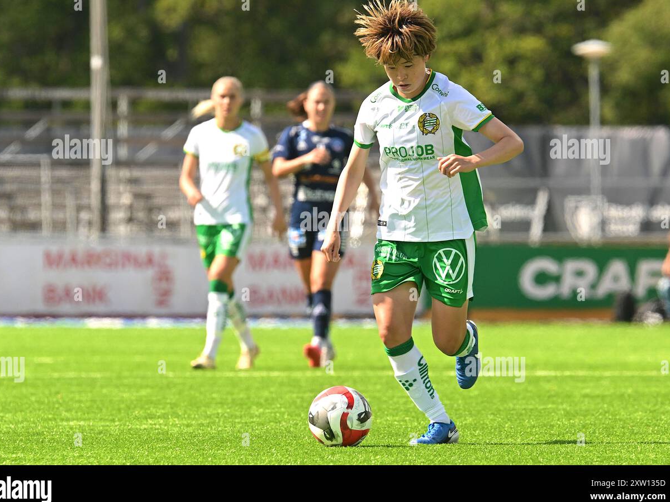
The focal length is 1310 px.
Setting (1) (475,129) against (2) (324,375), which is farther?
(2) (324,375)

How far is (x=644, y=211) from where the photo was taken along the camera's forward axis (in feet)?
90.6

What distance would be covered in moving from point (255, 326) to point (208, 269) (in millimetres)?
8062

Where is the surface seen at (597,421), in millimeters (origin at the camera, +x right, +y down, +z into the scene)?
(1615, 1050, 8109)

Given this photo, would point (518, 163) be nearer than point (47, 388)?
No

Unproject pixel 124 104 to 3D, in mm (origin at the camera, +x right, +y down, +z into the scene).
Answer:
(-5134, -3577, 32100)

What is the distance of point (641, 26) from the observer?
41.1m

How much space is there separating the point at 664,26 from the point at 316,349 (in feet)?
105

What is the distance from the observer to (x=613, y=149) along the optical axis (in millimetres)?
28612

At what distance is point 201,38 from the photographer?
47156mm

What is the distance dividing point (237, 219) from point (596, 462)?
590 centimetres

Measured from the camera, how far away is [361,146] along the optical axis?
711 centimetres

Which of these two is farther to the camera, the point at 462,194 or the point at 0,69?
the point at 0,69

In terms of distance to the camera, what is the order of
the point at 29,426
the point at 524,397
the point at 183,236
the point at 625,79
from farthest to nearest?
the point at 625,79
the point at 183,236
the point at 524,397
the point at 29,426

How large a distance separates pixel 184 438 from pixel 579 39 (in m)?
38.0

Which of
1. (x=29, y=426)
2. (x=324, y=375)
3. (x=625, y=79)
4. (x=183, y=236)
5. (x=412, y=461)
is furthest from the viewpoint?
(x=625, y=79)

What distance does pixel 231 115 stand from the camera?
11760 millimetres

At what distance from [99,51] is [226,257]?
49.5ft

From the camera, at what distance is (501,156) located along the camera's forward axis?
674cm

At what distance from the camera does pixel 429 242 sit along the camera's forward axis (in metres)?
7.01

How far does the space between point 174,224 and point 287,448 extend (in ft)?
72.1

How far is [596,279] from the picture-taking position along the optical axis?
21391mm

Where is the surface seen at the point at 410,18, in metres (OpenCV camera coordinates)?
(0.39, -1.20, 6.75)
